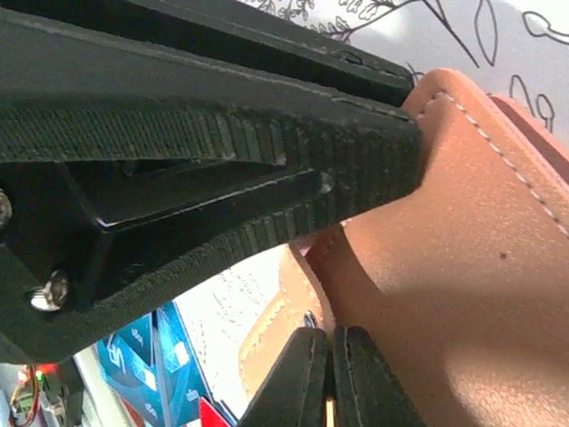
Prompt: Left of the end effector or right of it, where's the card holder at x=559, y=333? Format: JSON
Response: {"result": "right"}

